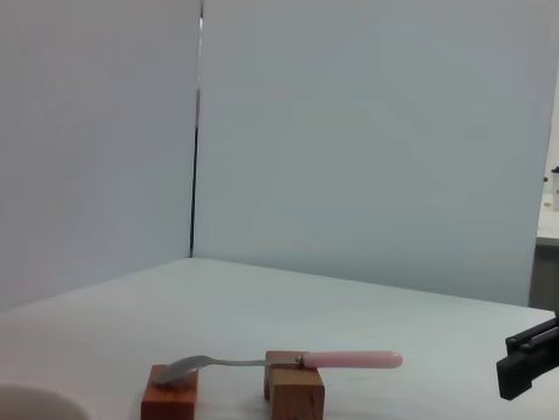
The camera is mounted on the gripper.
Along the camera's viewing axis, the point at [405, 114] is 84.3 centimeters out.
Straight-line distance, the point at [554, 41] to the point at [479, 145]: 12.8 centimeters.
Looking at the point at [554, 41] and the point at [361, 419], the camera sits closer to the point at [361, 419].
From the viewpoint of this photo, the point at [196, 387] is 45.3 centimeters away.
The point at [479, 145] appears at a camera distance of 82.1 centimeters.
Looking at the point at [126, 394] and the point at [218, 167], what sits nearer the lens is the point at [126, 394].
